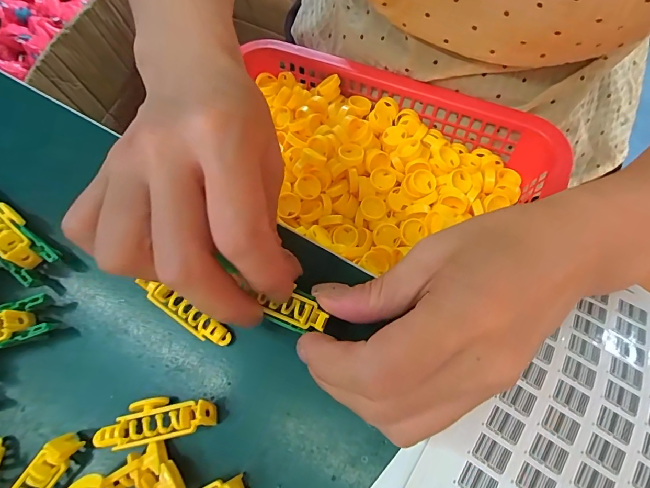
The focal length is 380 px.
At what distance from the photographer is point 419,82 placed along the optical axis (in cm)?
29.4

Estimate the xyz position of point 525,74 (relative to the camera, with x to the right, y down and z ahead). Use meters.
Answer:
(0.149, -0.125, 0.270)

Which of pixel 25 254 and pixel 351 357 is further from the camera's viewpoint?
pixel 25 254

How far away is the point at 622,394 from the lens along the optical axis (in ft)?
0.533

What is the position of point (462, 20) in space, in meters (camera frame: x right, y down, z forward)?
(0.086, -0.140, 0.231)

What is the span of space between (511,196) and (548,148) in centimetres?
4.0

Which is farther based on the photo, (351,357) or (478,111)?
(478,111)

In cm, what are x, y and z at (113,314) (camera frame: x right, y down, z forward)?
(-10.2, 3.4, 19.2)

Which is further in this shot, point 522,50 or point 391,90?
point 391,90

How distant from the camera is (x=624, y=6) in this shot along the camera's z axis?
0.174 metres

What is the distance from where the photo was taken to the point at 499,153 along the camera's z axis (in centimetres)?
29.1

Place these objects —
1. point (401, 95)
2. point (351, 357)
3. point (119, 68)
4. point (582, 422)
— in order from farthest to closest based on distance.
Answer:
point (119, 68)
point (401, 95)
point (582, 422)
point (351, 357)

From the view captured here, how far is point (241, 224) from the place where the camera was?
0.431 ft

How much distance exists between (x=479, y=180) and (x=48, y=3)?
1048 millimetres

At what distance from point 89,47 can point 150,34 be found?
599 millimetres

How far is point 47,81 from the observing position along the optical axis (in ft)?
2.009

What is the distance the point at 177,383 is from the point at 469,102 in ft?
0.881

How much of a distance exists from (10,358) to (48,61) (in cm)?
59.4

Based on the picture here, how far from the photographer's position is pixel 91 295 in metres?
0.195

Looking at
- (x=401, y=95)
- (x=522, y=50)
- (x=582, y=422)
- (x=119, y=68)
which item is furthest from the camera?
(x=119, y=68)

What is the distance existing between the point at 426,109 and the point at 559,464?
24.6 cm

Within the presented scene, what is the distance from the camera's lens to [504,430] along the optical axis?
0.160 meters

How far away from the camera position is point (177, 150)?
0.449 feet
